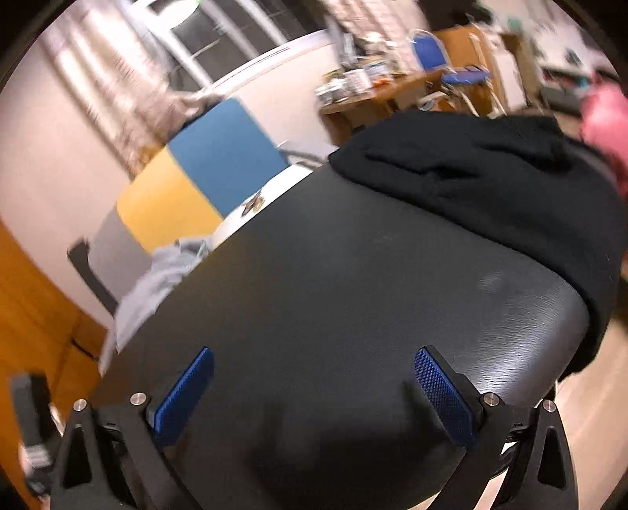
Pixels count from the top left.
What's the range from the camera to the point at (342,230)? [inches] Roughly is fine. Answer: 12
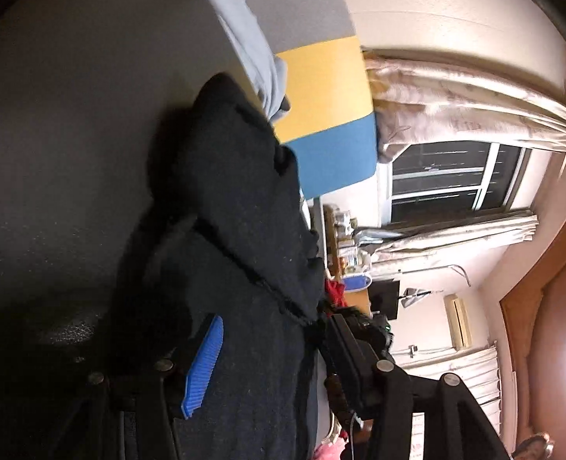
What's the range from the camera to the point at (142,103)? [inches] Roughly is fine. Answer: 4
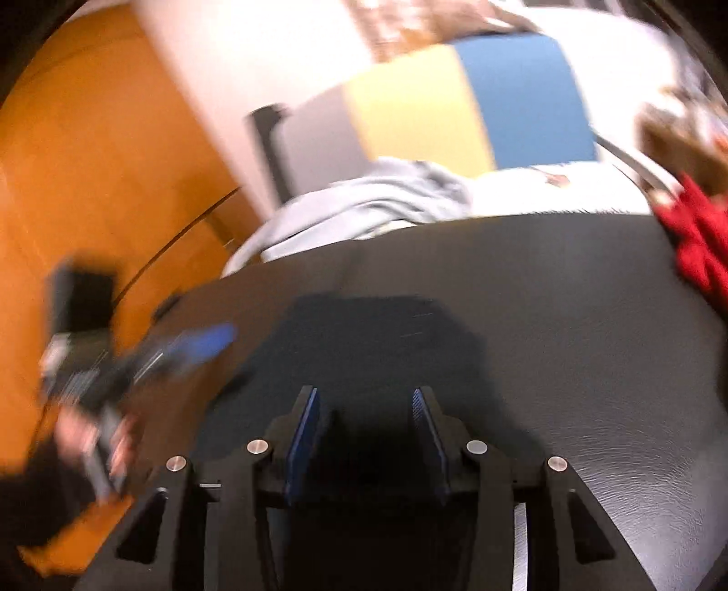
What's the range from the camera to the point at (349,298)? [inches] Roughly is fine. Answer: 14
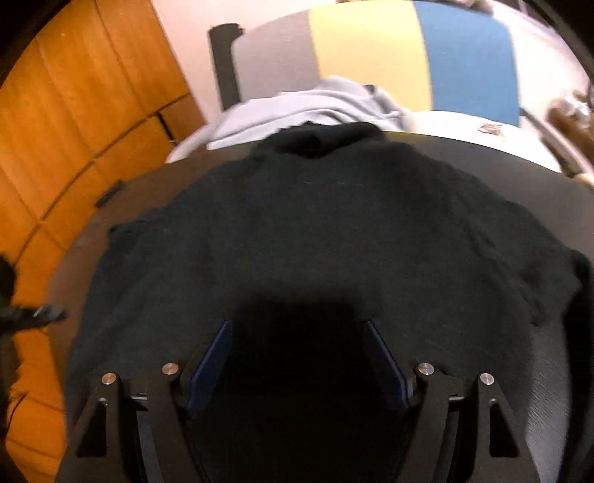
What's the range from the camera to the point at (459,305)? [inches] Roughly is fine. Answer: 4
